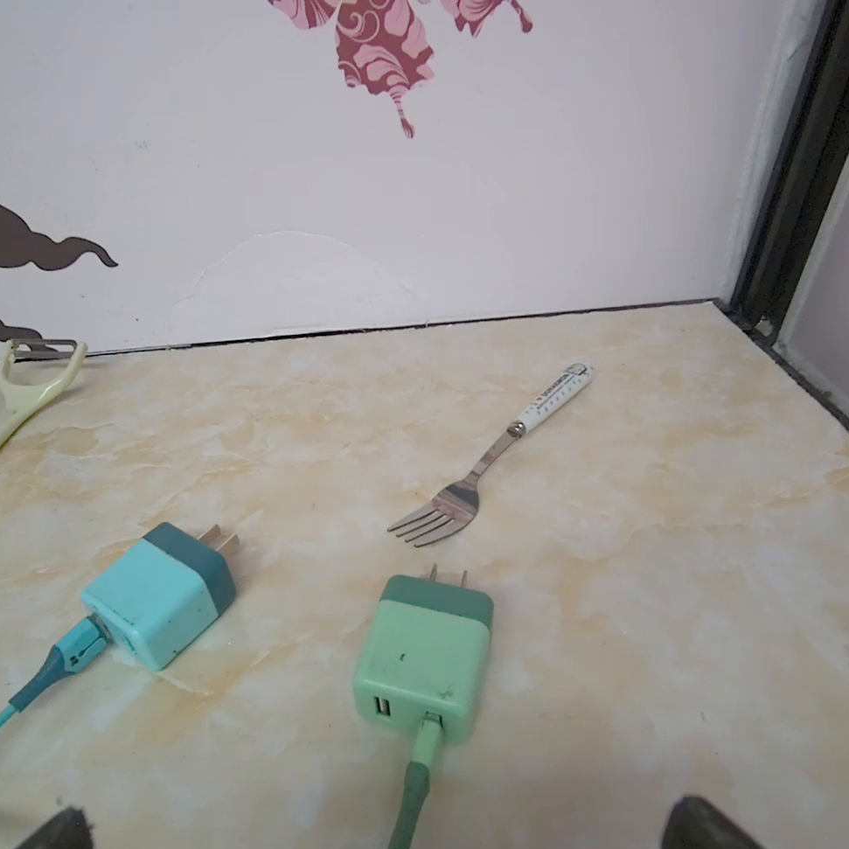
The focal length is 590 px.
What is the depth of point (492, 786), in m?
0.190
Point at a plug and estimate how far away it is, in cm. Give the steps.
Position in the image: (429, 636)
Edge pixels: (368, 636), (486, 664)
Size in pixels = √((486 − 368)² + (664 − 636)²) = 121 px
True size ≈ 4.1 cm
Depth = focal length × true size / size in pixels = 590 × 4.1 / 121 = 20.0 cm
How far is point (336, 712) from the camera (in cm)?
21.3
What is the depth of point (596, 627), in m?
0.230
